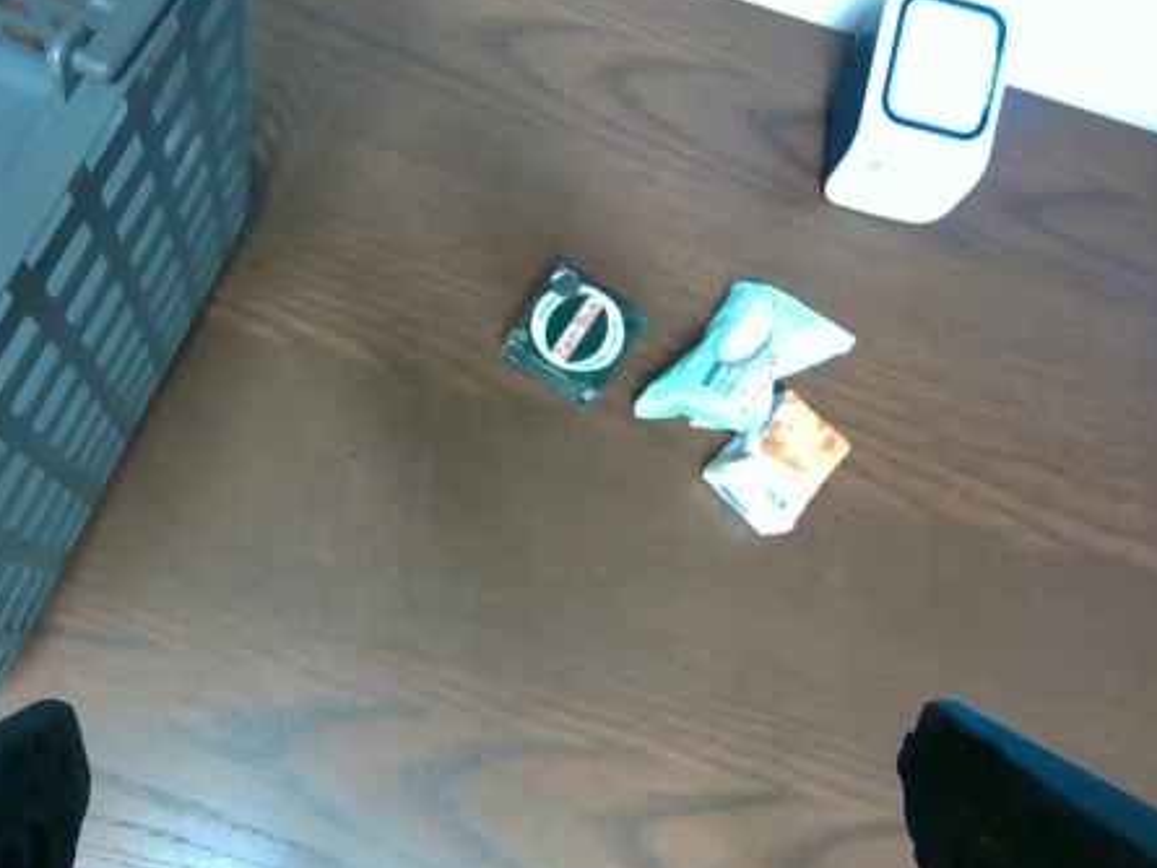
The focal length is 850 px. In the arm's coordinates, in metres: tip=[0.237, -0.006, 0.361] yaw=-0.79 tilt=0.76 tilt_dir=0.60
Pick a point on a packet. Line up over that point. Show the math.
Packet: pixel (773, 339)
Where the gripper would land: (365, 714)
Gap right in the image ≈ 0.225 m
Gap up in the image ≈ 0.212 m
Image right, in the arm's axes = (cos(yaw), sin(yaw)) = (cos(-0.79), sin(-0.79)) = (0.704, -0.710)
Image up, in the arm's axes = (-sin(yaw), cos(yaw)) = (0.710, 0.704)
Move = gap right × image right + gap up × image up = 0.225 × (0.704, -0.710) + 0.212 × (0.710, 0.704) = (0.309, -0.011) m
Target = tip + move = (0.237, -0.006) + (0.309, -0.011) = (0.546, -0.017) m
Distance to move = √(0.309² + (-0.011)²) = 0.309 m
Lined up already (within 0.02 m)? 0.309 ≥ 0.02, so no
